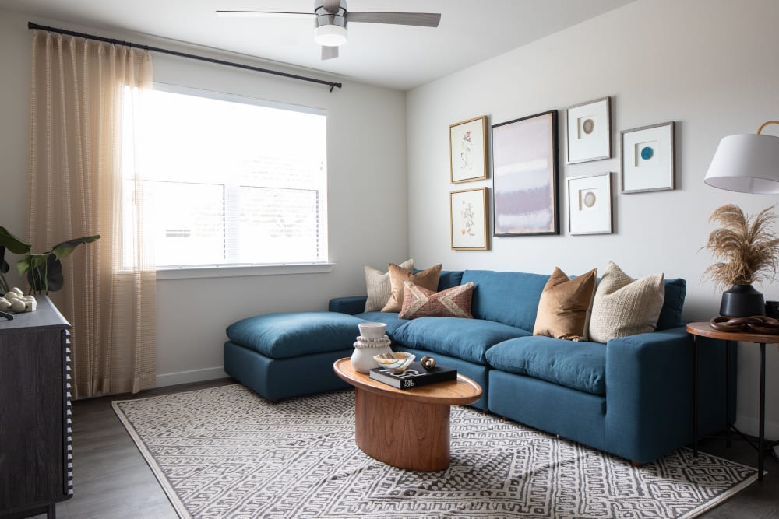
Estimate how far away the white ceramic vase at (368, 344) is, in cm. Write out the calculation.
Endpoints: (367, 321), (367, 373)
True span ≈ 26.3 cm
Apparent span = 373 − 321 = 52 px
Focal length ≈ 530 px
Depth = focal length × true span / apparent span = 530 × 26.3 / 52 = 268.1 cm
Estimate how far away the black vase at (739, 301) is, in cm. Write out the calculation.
Endpoints: (720, 302), (764, 302)
True span ≈ 21.0 cm
Apparent span = 764 − 720 = 44 px
Depth = focal length × true span / apparent span = 530 × 21.0 / 44 = 253.0 cm
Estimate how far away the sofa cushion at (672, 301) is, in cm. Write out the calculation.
Endpoints: (673, 278), (669, 329)
True span ≈ 28.7 cm
Apparent span = √((673 − 669)² + (329 − 278)²) = 51 px
Depth = focal length × true span / apparent span = 530 × 28.7 / 51 = 298.3 cm
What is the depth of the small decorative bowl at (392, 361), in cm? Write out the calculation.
Endpoints: (373, 358), (415, 358)
True span ≈ 20.9 cm
Apparent span = 415 − 373 = 42 px
Depth = focal length × true span / apparent span = 530 × 20.9 / 42 = 263.7 cm
